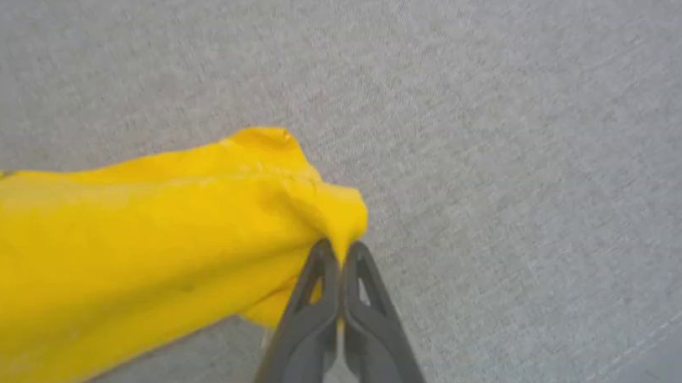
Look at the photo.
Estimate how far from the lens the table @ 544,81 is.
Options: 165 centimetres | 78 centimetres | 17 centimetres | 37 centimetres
17 centimetres
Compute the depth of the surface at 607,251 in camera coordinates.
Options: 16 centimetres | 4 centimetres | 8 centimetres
16 centimetres
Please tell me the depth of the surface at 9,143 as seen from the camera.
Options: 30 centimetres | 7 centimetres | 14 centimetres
14 centimetres
